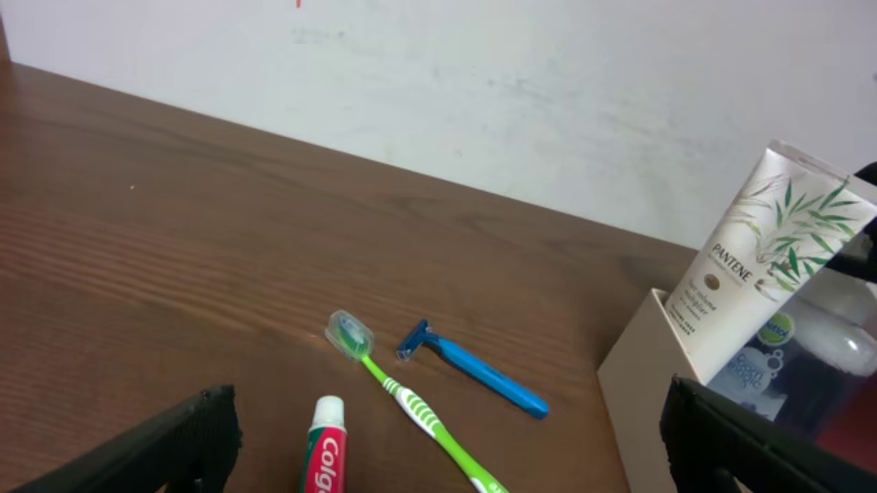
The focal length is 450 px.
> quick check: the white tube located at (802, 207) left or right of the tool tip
Right
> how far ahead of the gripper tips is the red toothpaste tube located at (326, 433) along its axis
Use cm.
10.0 cm
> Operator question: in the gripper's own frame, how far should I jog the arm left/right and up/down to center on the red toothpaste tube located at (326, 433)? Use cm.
6.2 cm left; 12.3 cm down
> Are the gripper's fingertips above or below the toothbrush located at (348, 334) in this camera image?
Below
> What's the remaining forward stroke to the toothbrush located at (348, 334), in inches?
7.3 in
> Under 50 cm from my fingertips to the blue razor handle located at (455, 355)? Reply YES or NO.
YES
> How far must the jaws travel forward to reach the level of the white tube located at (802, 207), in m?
0.151 m
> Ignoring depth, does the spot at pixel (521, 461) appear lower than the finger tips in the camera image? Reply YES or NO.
YES
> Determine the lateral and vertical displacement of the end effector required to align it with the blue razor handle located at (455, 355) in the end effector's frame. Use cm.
1.0 cm right; 14.2 cm down
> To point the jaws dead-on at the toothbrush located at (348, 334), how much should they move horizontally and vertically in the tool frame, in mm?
66 mm left; 121 mm down
